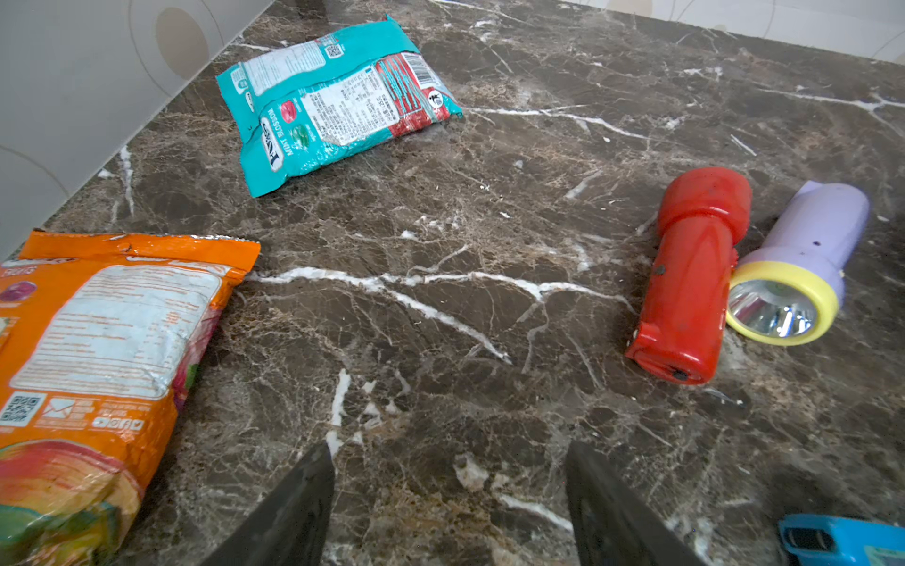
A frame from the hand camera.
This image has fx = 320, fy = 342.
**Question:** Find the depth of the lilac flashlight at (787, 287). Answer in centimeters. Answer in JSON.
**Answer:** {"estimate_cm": 16.1}

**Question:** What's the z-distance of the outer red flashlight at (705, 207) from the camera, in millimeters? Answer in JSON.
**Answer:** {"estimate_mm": 182}

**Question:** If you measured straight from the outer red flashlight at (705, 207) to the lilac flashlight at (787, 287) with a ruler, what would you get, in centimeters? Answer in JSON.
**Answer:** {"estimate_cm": 5.4}

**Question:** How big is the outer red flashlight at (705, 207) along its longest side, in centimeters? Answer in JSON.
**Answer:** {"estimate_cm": 12.3}

